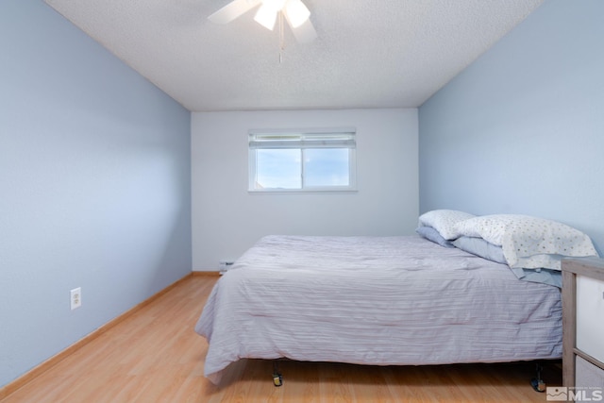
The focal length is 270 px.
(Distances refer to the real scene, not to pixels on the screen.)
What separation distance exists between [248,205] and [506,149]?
2.84 metres

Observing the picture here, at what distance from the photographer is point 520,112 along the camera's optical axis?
1875mm

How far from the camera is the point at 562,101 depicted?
1546mm

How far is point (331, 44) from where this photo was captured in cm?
211

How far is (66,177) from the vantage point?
5.90 ft

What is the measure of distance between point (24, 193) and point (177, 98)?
6.82 feet

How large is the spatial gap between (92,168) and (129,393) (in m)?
1.55

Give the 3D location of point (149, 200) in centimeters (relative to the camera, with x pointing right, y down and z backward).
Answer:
(-157, -1, -276)

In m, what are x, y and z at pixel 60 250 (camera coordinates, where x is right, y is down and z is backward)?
(-1.57, 0.32, -1.75)

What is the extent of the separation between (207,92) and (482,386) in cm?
340

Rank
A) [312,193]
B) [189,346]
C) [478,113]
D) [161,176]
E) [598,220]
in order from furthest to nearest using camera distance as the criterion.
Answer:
[312,193] → [161,176] → [478,113] → [189,346] → [598,220]

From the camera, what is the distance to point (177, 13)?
1752 mm

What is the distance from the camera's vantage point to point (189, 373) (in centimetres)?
159

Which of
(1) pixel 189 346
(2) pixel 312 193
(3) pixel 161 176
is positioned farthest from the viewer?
(2) pixel 312 193

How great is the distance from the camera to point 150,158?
2789mm

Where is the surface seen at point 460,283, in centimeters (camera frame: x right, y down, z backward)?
(82, 43, -139)

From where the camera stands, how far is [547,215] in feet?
5.44

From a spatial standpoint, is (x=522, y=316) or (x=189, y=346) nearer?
(x=522, y=316)

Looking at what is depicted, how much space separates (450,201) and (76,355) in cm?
341

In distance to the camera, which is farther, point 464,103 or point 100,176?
point 464,103

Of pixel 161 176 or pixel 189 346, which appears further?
pixel 161 176

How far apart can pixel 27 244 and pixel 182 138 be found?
2.21 metres

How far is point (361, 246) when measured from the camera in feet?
7.52
